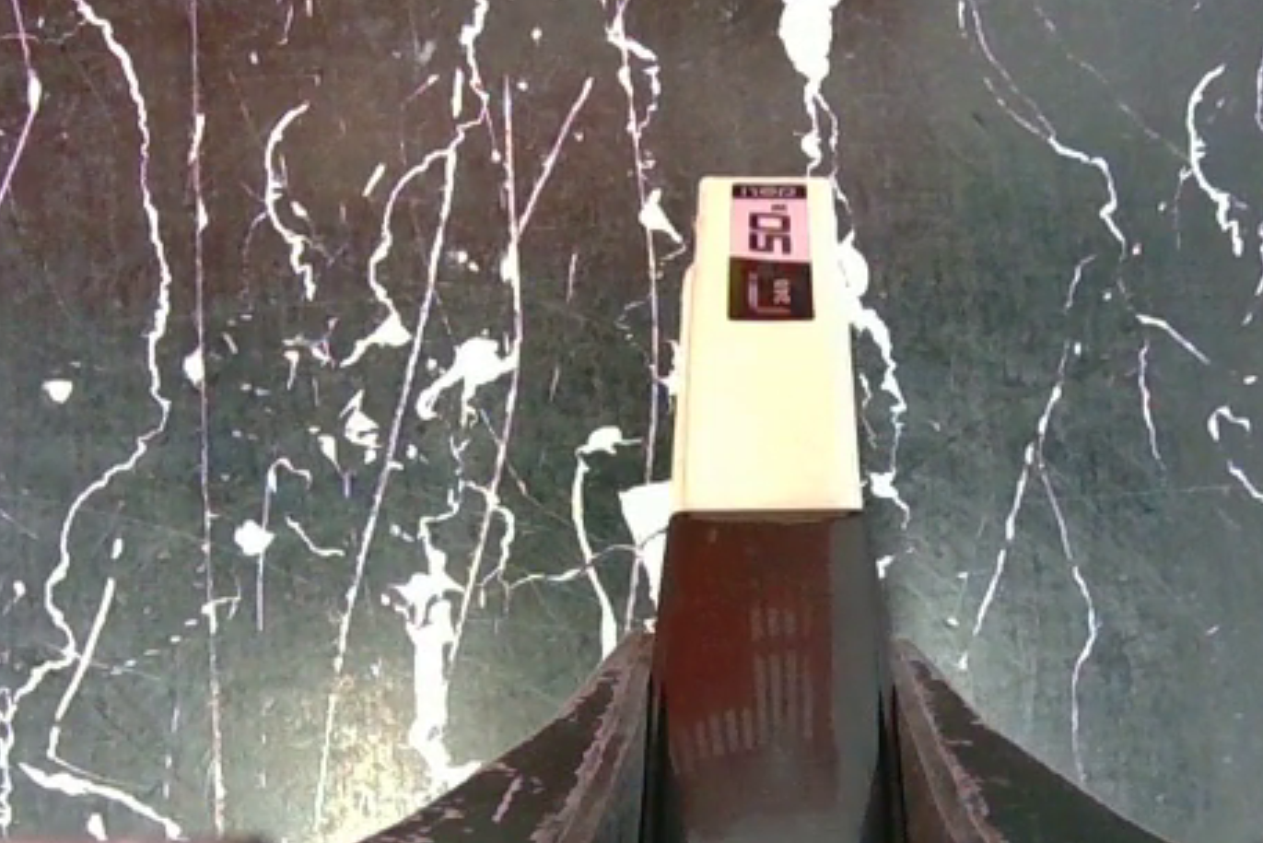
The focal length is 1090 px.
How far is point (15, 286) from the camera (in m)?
0.214
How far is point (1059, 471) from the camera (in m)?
0.220
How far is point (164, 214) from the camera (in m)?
0.216
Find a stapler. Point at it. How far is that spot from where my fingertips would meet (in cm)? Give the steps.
Where the fingertips would meet: pixel (777, 672), depth ≈ 14.9 cm
Stapler: pixel (766, 382), depth ≈ 16.2 cm
Ahead = object depth - fingertip depth = 16.2 - 14.9 = 1.3 cm
Right of the fingertips ≈ -0.2 cm
Down from the fingertips ≈ -4.2 cm
Straight-line distance = sqrt(ahead^2 + right^2 + down^2) = sqrt(1.3^2 + (-0.2)^2 + (-4.2)^2) = 4.4 cm
